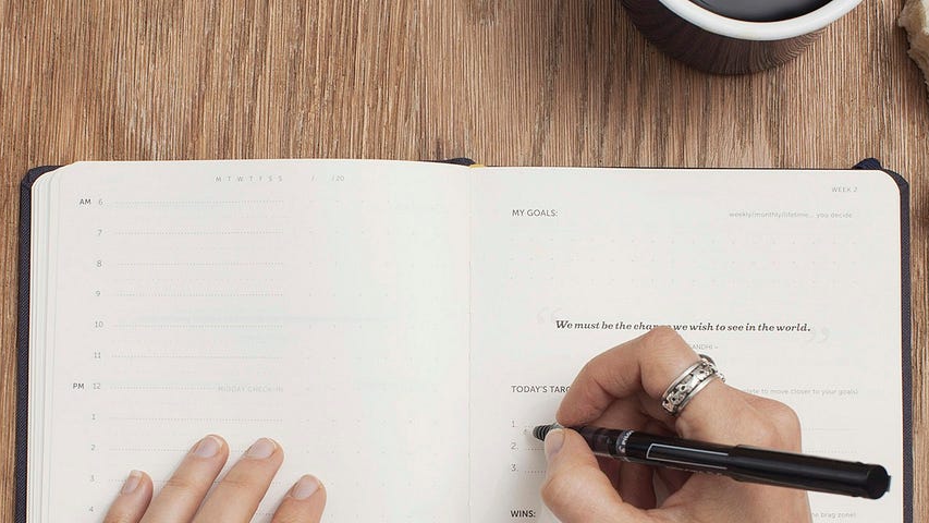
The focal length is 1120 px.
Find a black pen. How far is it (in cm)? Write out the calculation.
Position in the image: (735, 462)
Opposite edges: (533, 432), (889, 484)
Apparent span = √((889 - 533)² + (484 - 432)²) = 360 px
Real span ≈ 13.2 cm
Depth = focal length × real span / apparent span = 1120 × 13.2 / 360 = 41.1 cm
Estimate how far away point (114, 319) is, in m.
0.581
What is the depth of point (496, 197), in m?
0.577
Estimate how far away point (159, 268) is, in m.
0.581
